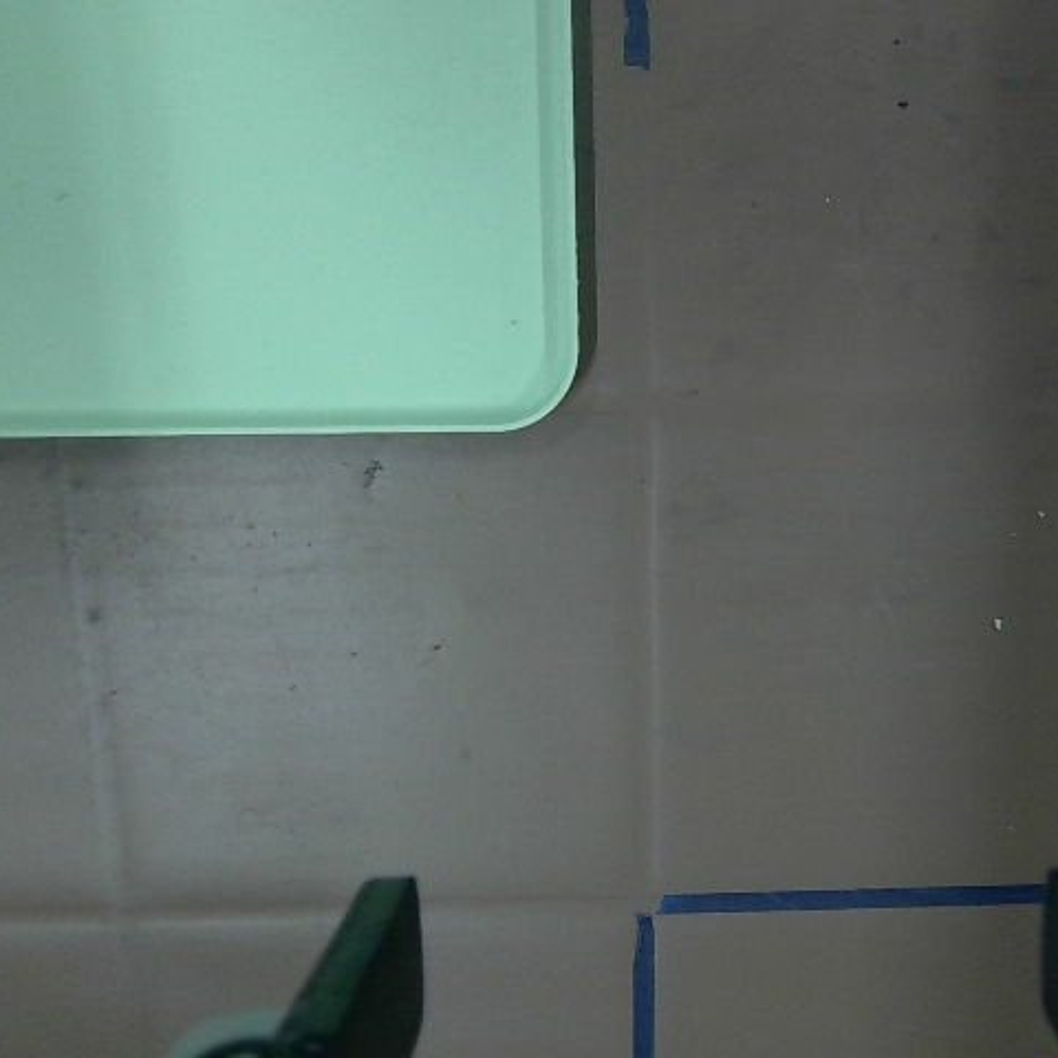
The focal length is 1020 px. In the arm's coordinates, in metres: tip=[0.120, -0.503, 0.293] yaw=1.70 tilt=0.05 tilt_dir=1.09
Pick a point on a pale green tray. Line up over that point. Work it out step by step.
Pale green tray: at (232, 214)
Spot straight below the gripper: (658, 578)
Gap right in the picture ≈ -0.168 m
Gap up in the picture ≈ 0.156 m
Picture right, in the arm's axes = (cos(yaw), sin(yaw)) = (cos(1.70), sin(1.70)) = (-0.129, 0.992)
Picture up, in the arm's axes = (-sin(yaw), cos(yaw)) = (-0.992, -0.129)
Move = gap right × picture right + gap up × picture up = -0.168 × (-0.129, 0.992) + 0.156 × (-0.992, -0.129) = (-0.133, -0.187) m
New position = tip + move = (0.120, -0.503) + (-0.133, -0.187) = (-0.013, -0.690) m
Distance to move = √((-0.133)² + (-0.187)²) = 0.229 m
Lined up before moving (within 0.02 m)? 0.229 ≥ 0.02, so no
